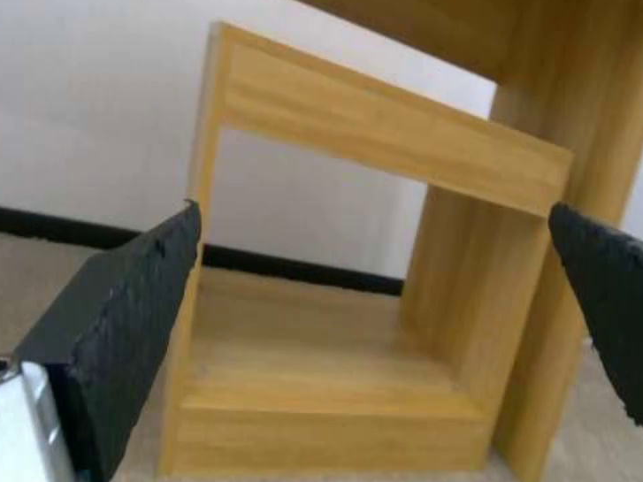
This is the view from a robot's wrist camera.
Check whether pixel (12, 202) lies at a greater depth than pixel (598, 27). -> Yes.
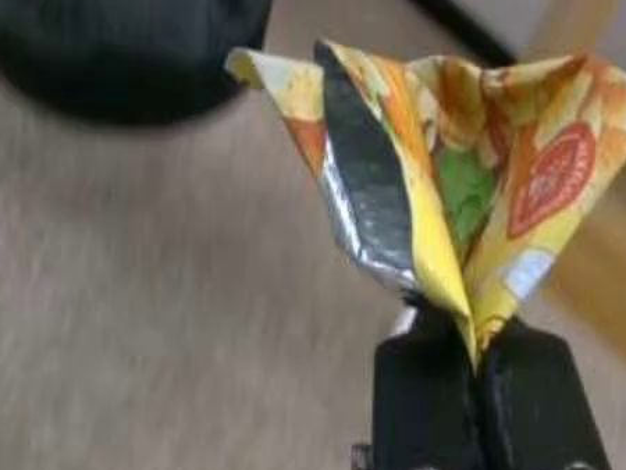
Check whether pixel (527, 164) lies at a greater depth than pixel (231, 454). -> No.
